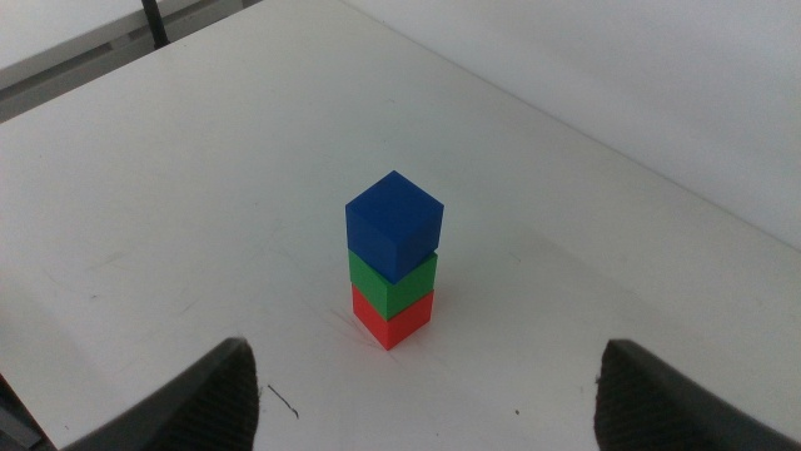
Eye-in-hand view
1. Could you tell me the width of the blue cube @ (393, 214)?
6.9 cm
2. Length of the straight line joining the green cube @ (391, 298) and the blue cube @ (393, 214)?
7.8 cm
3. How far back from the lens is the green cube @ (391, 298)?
43.2 cm
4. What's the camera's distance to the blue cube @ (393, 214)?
38.7 cm
